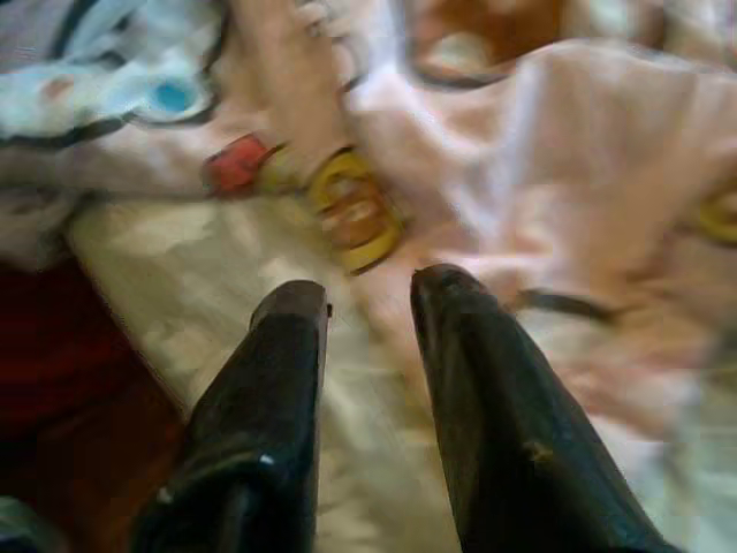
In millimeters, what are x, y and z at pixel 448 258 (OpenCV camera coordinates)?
(47, -8, 258)

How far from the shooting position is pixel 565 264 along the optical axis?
0.821 ft

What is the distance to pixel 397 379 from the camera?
24.6 centimetres

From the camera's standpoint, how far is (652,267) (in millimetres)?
236

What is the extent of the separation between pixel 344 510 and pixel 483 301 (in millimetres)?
202

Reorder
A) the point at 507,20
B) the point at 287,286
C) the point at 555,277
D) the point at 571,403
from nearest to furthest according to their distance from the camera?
the point at 571,403 < the point at 287,286 < the point at 555,277 < the point at 507,20

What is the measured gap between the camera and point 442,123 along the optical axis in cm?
26.6

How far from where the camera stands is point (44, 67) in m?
0.311

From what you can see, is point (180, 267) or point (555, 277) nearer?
point (555, 277)

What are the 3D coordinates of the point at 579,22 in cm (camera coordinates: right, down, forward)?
(13.2, -15.3, 28.0)

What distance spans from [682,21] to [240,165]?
28.0 cm

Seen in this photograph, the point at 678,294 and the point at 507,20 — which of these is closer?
the point at 678,294

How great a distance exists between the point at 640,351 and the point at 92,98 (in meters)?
0.356

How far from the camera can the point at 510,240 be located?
0.258 metres

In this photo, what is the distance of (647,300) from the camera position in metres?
0.235

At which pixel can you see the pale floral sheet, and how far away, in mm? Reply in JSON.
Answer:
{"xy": [173, 264], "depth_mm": 305}

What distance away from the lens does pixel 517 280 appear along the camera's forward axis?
0.249 meters

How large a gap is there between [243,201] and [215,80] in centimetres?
9.3
